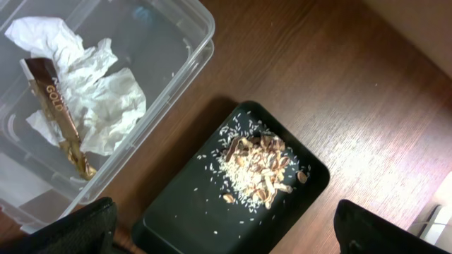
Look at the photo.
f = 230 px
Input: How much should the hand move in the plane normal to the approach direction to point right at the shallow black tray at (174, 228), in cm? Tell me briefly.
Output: Move the gripper 8.0 centimetres left and 23.2 centimetres down.
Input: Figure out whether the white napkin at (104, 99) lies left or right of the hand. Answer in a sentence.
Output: Aligning the TCP with the white napkin at (104, 99) requires a shift to the left.
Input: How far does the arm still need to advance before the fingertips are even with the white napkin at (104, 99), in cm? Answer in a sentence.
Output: The along-axis distance from the fingertips to the white napkin at (104, 99) works out to 23.8 centimetres.
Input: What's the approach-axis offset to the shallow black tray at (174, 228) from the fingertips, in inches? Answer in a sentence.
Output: The shallow black tray at (174, 228) lies ahead of the gripper tips, along the gripper axis, by 7.6 inches.
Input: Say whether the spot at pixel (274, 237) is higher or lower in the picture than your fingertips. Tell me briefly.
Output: The spot at pixel (274, 237) is lower in the picture.
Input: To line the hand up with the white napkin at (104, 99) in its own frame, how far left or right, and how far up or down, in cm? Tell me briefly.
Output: The gripper should go 17.2 centimetres left and 2.9 centimetres down.
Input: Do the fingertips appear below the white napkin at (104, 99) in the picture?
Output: Yes.
